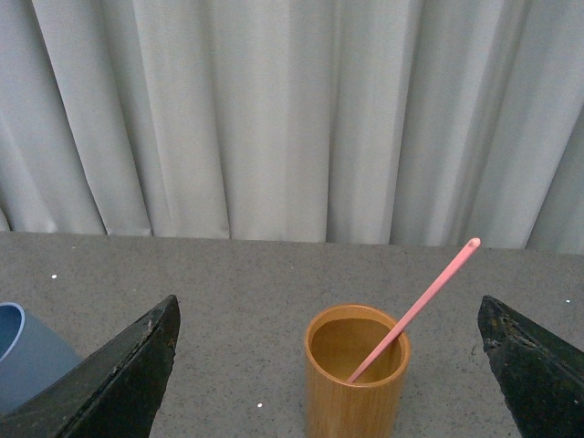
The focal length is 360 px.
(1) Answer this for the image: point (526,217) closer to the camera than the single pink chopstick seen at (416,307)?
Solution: no
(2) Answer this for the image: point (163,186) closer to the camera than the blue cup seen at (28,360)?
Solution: no
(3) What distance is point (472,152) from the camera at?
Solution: ~57.6 cm
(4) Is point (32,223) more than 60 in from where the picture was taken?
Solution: no
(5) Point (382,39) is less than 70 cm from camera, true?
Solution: yes
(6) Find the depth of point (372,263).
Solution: ~58.8 cm
